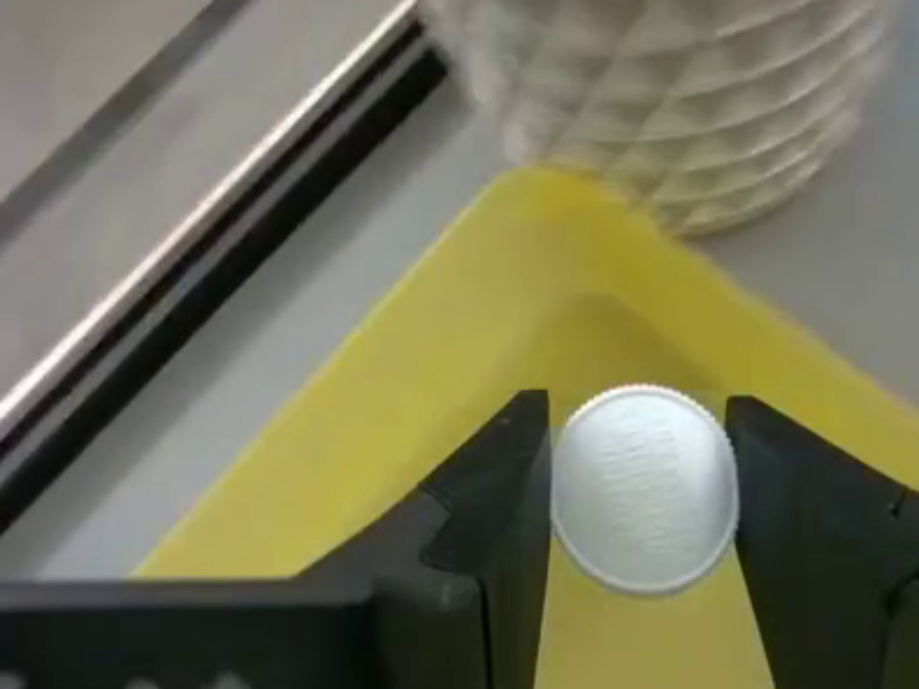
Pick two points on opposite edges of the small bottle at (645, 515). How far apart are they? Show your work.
Real span ≈ 2.7 cm
Endpoints: (645, 386), (645, 595)
Span in pixels = 595 - 386 = 209 px
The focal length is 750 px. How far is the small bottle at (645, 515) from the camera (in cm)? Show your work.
Depth = focal length * real span / span in pixels = 750 * 2.7 / 209 = 9.7 cm
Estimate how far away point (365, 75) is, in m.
0.275
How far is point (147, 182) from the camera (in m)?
1.289
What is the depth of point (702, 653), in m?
0.208
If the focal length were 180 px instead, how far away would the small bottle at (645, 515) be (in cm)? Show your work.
Depth = focal length * real span / span in pixels = 180 * 2.7 / 209 = 2.3 cm
